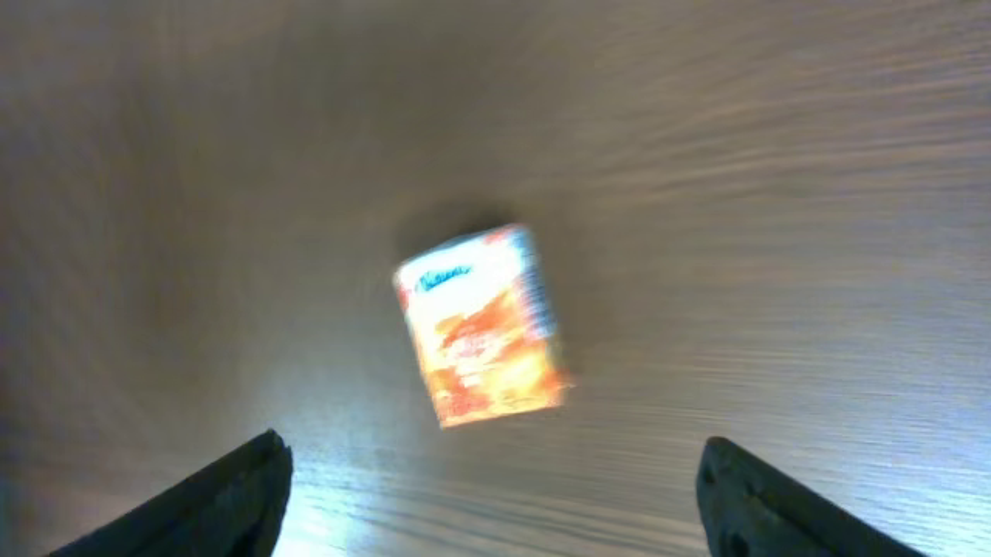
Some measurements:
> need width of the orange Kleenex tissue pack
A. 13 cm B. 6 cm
B
